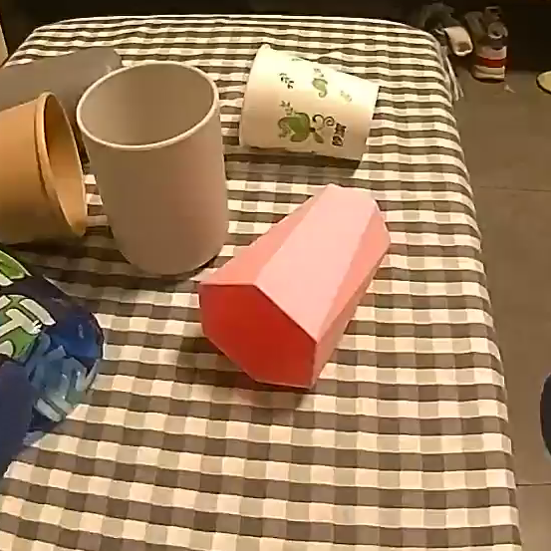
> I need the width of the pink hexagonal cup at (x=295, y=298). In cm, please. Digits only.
5.9
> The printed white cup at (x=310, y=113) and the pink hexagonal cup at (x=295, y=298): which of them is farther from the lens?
printed white cup
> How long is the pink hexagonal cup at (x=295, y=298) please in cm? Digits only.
10.6
